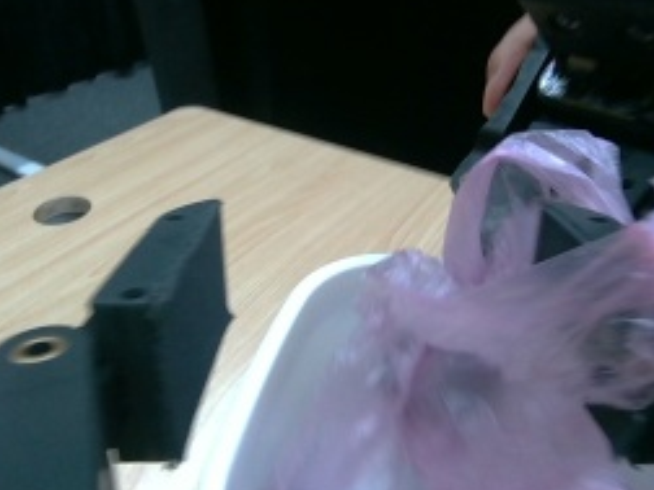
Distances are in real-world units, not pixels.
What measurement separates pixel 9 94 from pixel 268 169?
2047 millimetres

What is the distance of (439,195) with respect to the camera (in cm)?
54.0

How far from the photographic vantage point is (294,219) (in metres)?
0.50

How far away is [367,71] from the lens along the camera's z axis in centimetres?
112.2

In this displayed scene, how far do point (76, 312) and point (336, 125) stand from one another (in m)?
0.93

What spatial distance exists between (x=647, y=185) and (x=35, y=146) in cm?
214.9

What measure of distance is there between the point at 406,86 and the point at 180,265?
1043 millimetres

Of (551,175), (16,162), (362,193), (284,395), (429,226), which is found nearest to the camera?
(551,175)

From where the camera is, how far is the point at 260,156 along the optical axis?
600 mm

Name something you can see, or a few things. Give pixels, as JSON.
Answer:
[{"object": "lifted bag", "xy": [509, 353]}]

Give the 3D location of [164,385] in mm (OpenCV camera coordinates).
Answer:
(-23, 20, 80)

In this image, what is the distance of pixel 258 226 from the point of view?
490 mm

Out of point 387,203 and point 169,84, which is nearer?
point 387,203

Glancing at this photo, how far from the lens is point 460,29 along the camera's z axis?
3.101ft

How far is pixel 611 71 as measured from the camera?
0.15 metres

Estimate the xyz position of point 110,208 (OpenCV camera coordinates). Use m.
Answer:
(-0.196, -0.033, 0.509)

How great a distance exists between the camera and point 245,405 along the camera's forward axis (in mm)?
151
